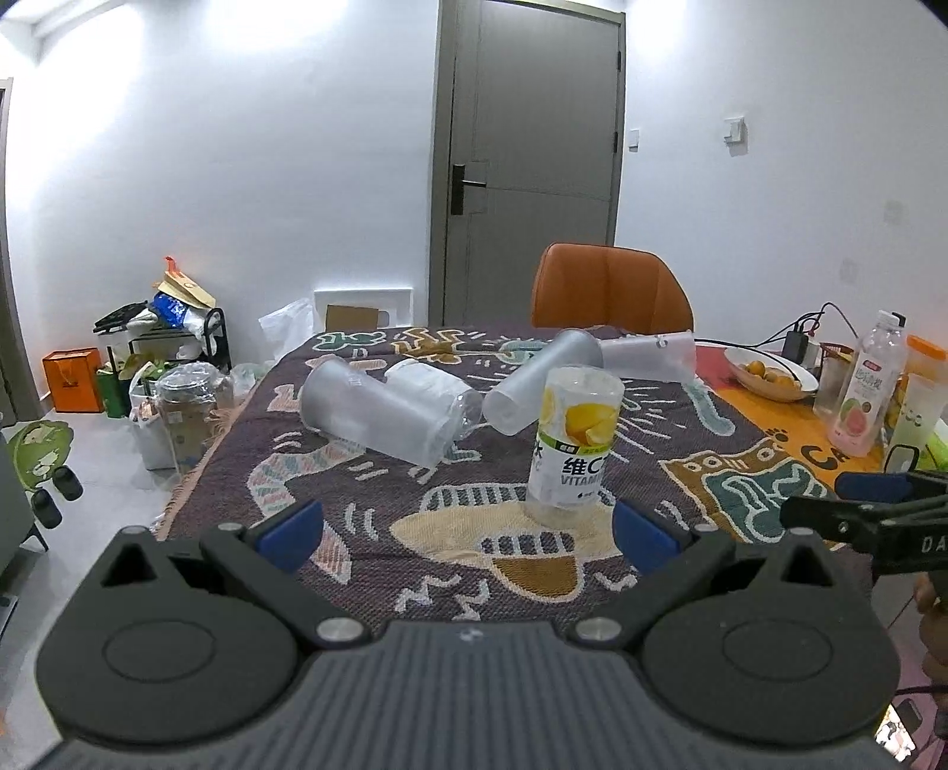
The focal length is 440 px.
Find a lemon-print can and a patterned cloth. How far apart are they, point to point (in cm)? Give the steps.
Lemon-print can: pixel (580, 397), depth ≈ 30.5 cm
Patterned cloth: pixel (442, 544), depth ≈ 33.4 cm
Difference in the image plane ≈ 15.3 cm
Depth difference = 33.4 - 30.5 = 2.9 cm
Distance = sqrt(difference in the image plane^2 + depth difference^2) = sqrt(15.3^2 + 2.9^2) = 15.6 cm
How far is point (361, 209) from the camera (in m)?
1.73
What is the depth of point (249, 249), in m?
1.72
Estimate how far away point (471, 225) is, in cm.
183.4
